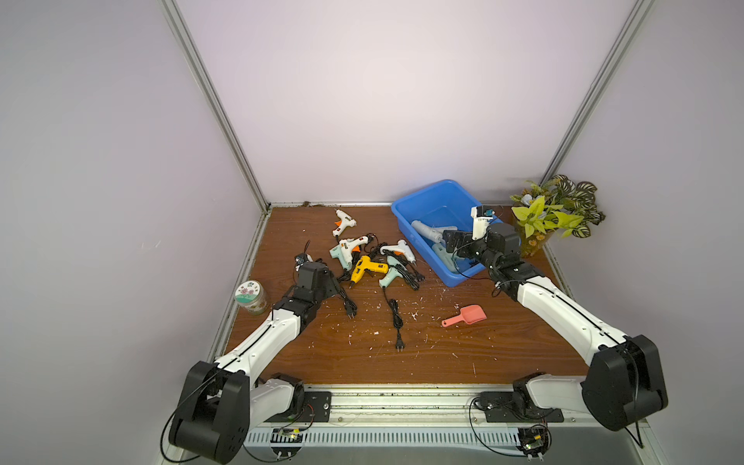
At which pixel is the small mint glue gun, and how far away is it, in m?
(393, 272), 0.995 m
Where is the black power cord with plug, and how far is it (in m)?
(398, 321), 0.897 m
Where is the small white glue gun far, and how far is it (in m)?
(346, 220), 1.173 m
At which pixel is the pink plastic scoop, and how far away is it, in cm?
(474, 313), 91.2 cm
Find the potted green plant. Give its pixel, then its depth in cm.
(536, 210), 87.2 cm
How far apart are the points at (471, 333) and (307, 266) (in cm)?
55.6
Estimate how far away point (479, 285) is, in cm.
98.7
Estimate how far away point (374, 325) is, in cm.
89.8
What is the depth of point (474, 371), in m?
0.813
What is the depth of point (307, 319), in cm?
62.9
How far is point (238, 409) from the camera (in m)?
0.413
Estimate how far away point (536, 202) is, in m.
0.875
